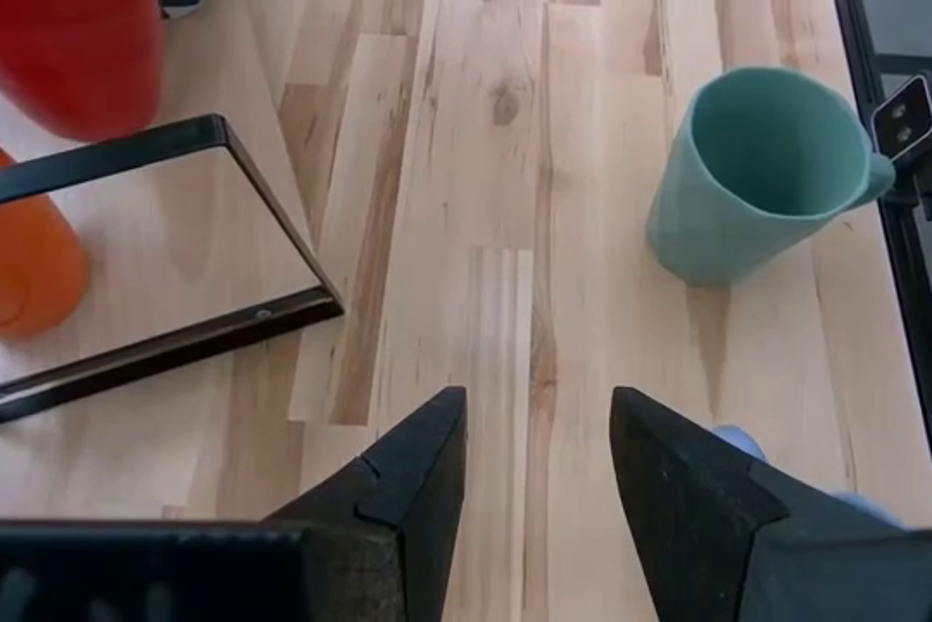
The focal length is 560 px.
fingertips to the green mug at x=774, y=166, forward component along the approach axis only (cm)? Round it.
about 23 centimetres
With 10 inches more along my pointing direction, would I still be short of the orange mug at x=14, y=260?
no
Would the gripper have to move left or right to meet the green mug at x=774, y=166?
right
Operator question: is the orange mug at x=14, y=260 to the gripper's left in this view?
yes
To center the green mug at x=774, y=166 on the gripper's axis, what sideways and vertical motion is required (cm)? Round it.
15 centimetres to the right, 3 centimetres up
